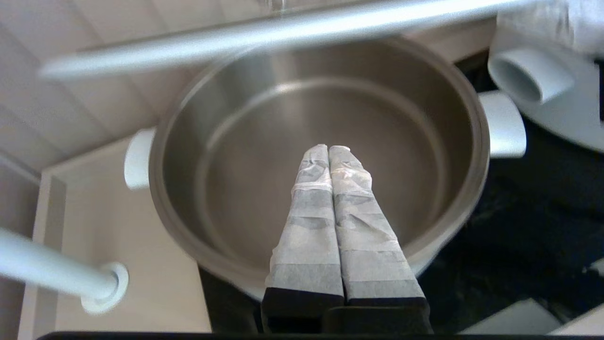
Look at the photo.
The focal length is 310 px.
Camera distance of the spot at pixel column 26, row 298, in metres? Approx. 0.338 metres
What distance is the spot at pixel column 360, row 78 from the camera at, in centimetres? Approx. 43.0 centimetres
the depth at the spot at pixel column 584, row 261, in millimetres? Approx. 308 millimetres
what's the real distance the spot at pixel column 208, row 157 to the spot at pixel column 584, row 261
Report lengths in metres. Approx. 0.430 metres
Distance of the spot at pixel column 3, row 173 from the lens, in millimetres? Approx. 425 millimetres
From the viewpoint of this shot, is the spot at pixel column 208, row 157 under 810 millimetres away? Yes
